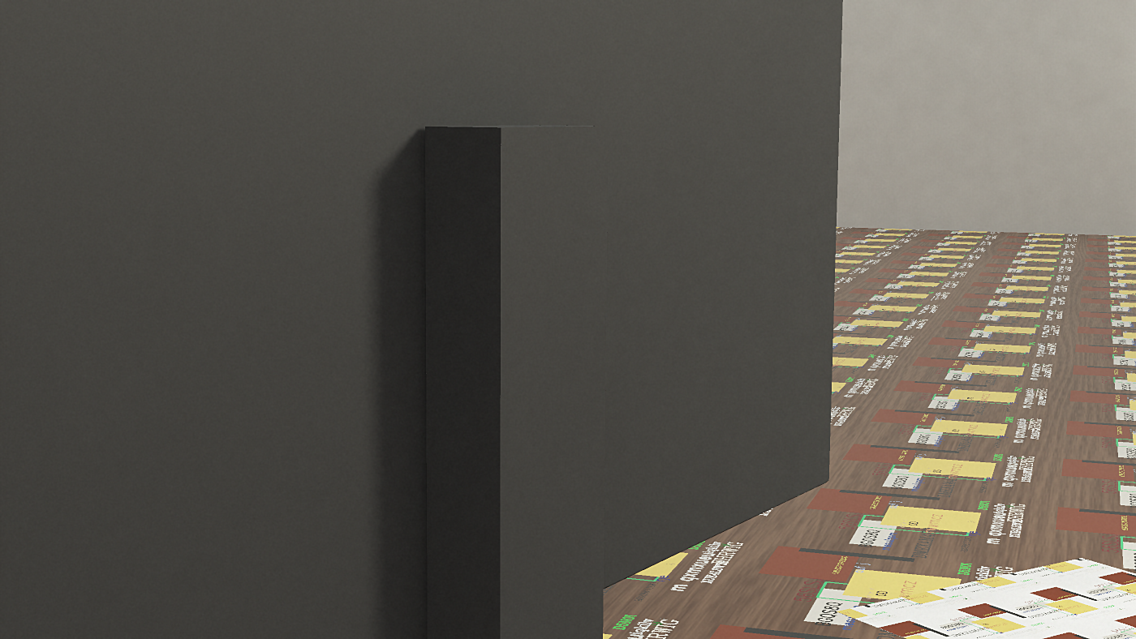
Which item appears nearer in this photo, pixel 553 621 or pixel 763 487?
pixel 553 621

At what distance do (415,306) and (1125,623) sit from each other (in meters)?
0.607

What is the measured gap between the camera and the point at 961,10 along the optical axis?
146.96 inches

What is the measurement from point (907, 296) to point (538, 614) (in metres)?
2.081

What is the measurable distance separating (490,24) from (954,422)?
1.099 meters

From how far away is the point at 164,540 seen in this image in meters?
0.371

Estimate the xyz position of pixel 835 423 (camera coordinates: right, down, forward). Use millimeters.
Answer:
(243, 95, 1473)

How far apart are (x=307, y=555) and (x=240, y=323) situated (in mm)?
66

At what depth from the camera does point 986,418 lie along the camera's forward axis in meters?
1.501

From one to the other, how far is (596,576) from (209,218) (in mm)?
176

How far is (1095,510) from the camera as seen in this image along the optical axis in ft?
3.810

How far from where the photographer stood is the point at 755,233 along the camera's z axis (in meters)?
0.622

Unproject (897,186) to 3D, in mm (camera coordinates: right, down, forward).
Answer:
(779, -316, 3828)

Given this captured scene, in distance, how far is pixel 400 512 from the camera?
0.445 m

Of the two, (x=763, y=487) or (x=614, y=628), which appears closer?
(x=763, y=487)

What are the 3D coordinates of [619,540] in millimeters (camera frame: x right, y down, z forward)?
(18, 75, 550)

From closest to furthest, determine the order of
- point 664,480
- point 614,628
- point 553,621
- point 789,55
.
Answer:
point 553,621 < point 664,480 < point 789,55 < point 614,628

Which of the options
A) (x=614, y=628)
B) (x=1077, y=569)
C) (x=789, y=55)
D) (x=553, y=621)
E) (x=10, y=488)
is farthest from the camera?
(x=1077, y=569)

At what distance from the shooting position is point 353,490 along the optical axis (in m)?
0.427

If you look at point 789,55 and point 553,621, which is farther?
point 789,55

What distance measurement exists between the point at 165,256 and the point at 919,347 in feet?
5.453

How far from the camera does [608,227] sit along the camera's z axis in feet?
1.732

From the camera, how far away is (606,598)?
3.101 feet
